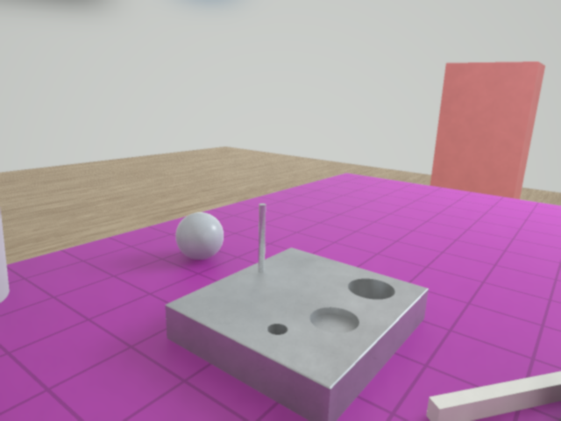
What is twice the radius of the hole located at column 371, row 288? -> 0.031 m.
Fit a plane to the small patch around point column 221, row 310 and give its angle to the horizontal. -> 0 deg.
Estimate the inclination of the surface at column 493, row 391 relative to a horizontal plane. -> 0 deg.
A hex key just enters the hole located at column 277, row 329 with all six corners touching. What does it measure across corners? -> 0.011 m.
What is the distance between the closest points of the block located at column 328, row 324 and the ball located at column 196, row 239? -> 0.060 m.
